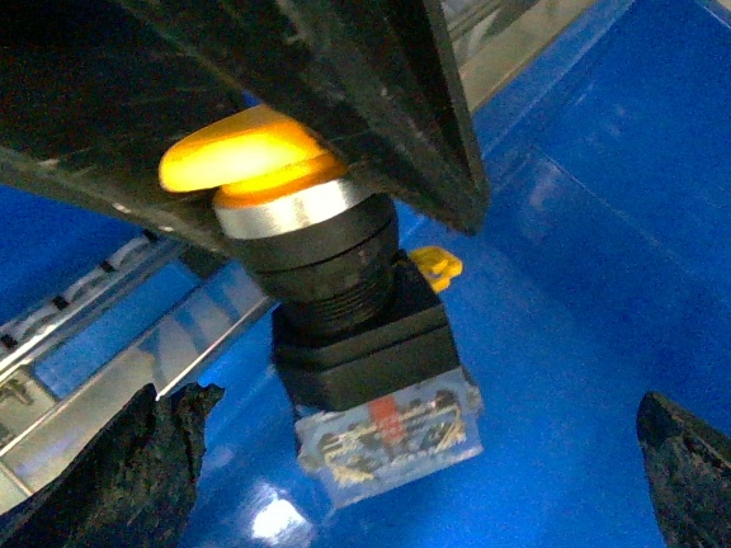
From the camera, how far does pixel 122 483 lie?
0.074 metres

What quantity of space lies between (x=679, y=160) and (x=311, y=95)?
18.13 inches

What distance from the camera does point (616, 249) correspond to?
47.0 cm

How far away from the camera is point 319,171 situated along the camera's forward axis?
0.079m

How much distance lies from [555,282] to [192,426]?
396 millimetres

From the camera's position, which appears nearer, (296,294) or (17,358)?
(296,294)

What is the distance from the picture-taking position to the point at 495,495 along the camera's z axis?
332mm

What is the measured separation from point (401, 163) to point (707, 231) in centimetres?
48.3

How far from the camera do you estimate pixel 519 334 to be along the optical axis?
401 millimetres

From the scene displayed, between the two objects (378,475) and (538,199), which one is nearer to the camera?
(378,475)

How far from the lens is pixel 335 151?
0.224ft

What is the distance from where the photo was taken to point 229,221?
0.083m

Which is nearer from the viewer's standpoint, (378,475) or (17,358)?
(378,475)

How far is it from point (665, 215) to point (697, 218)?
0.085ft

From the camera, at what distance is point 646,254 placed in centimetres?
47.6

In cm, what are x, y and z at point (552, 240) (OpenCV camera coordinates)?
(17.0, -3.0, 45.4)

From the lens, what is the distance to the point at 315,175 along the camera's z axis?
7.9 centimetres

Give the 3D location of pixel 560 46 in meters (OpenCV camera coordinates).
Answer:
(0.113, -0.132, 0.291)

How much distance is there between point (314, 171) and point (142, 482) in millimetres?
55

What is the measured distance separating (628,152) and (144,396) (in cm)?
46.8

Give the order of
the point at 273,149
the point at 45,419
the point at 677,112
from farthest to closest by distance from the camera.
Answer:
the point at 677,112, the point at 45,419, the point at 273,149

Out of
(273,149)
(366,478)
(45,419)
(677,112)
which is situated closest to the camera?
(273,149)

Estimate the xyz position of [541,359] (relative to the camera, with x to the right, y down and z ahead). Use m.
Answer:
(0.140, 0.068, 0.396)
